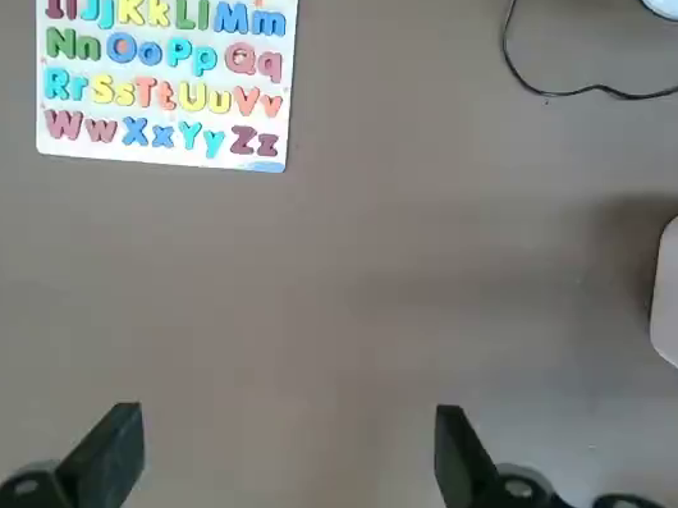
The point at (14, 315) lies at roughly 0.622 m from the camera.
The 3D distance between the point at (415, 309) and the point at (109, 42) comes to 0.488 m.
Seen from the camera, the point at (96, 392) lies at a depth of 0.644 m.
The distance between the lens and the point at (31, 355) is 0.632 m.
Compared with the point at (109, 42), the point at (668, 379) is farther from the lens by 0.096 m.
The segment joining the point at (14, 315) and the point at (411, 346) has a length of 0.515 m.
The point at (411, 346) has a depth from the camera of 0.643 m.
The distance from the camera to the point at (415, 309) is 0.634 m.
